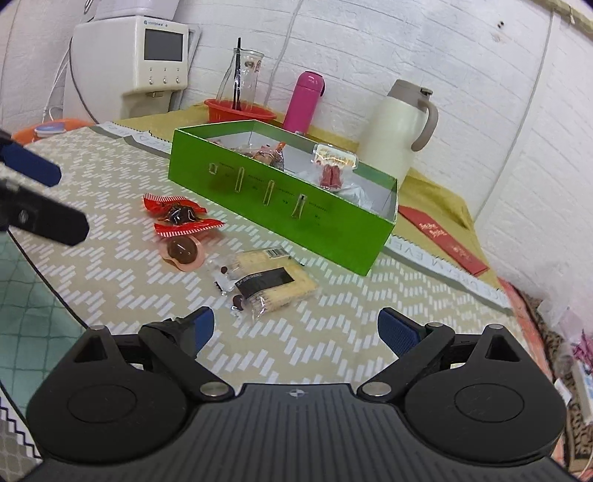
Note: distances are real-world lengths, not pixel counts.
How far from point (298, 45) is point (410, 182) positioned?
466 mm

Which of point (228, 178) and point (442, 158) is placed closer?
point (228, 178)

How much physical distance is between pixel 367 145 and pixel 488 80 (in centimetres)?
39.1

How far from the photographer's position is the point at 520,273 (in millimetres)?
654

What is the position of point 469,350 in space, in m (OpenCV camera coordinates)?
(0.057, 0.036, 0.074)

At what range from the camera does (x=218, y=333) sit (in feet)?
0.580

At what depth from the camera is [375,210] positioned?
45.5 cm

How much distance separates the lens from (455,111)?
0.557 metres

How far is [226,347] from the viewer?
0.558 ft

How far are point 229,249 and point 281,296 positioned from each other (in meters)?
0.077

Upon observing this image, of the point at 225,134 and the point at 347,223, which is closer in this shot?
the point at 347,223

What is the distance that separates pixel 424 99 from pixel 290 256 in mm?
476

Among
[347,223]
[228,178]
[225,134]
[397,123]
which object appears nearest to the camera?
[347,223]

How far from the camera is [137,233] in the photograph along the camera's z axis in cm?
22.9

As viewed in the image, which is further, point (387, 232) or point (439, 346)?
point (387, 232)

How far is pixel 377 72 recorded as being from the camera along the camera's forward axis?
1.900ft

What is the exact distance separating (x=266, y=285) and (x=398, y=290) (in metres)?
0.156

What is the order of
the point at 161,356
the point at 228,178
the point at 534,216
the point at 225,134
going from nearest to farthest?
1. the point at 161,356
2. the point at 228,178
3. the point at 225,134
4. the point at 534,216

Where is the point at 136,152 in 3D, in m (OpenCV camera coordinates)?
(-0.255, -0.140, 0.371)

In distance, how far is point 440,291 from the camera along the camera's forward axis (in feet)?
1.024

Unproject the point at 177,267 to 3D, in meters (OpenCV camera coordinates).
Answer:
(-0.099, 0.022, 0.213)

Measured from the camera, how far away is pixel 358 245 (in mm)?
273

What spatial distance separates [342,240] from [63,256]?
0.264 meters
